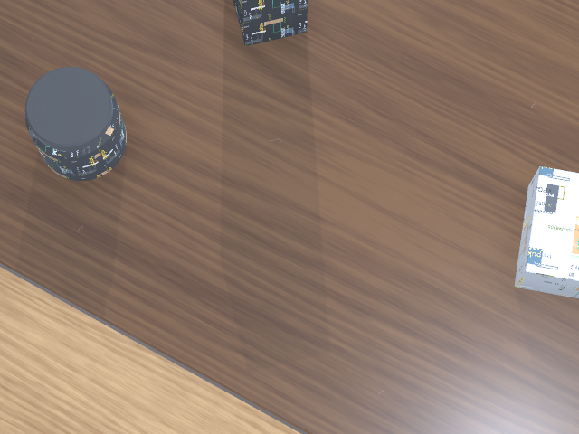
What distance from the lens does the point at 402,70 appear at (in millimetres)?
1270

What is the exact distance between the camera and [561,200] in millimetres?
1167

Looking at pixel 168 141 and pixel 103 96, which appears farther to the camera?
pixel 168 141

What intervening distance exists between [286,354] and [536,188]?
28.1 cm

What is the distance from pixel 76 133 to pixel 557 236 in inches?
17.72

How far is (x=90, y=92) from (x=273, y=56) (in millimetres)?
207

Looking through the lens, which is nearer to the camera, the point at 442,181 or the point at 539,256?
the point at 539,256

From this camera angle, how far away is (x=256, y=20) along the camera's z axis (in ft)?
4.021

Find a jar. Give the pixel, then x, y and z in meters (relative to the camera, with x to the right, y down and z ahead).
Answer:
(75,123), at (-0.195, -0.085, 1.152)

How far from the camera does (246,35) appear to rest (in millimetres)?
1253

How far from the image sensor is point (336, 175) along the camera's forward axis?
1238 mm

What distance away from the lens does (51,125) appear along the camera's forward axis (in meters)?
1.151

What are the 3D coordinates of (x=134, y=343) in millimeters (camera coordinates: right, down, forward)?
(-256, 209, 2085)

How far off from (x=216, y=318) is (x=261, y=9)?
29.8cm

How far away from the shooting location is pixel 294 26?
4.137 ft

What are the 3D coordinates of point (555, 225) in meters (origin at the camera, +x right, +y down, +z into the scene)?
(0.245, 0.008, 1.160)

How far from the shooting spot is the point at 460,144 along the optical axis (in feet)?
4.093

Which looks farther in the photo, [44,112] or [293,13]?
[293,13]
